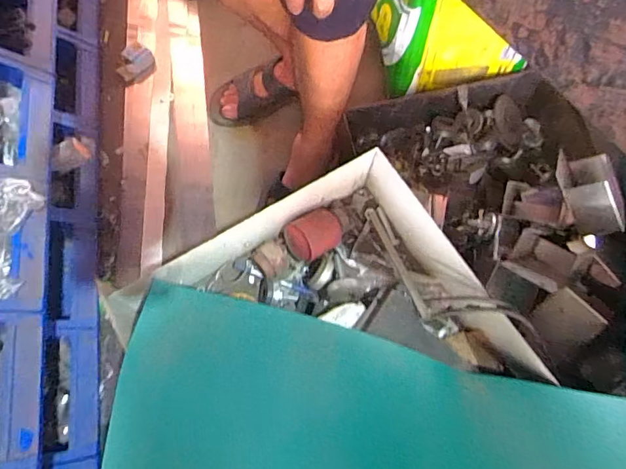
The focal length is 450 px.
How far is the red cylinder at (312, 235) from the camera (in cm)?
66.3
